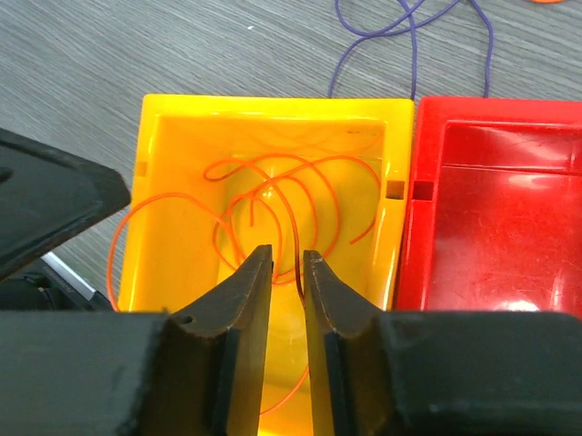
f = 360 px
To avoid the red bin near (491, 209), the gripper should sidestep left.
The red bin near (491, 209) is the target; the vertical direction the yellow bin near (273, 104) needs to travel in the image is down.
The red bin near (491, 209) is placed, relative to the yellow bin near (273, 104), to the right in this shot.
